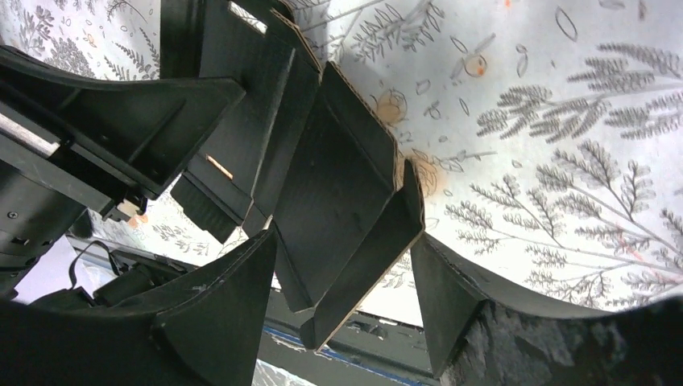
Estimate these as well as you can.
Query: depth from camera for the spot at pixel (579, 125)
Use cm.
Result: 14.1 cm
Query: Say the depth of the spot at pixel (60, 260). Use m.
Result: 0.646 m
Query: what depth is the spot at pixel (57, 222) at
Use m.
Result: 0.187 m
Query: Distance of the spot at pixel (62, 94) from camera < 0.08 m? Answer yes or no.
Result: no
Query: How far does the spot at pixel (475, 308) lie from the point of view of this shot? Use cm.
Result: 7.6 cm
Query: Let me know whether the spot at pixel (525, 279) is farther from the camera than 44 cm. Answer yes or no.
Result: no
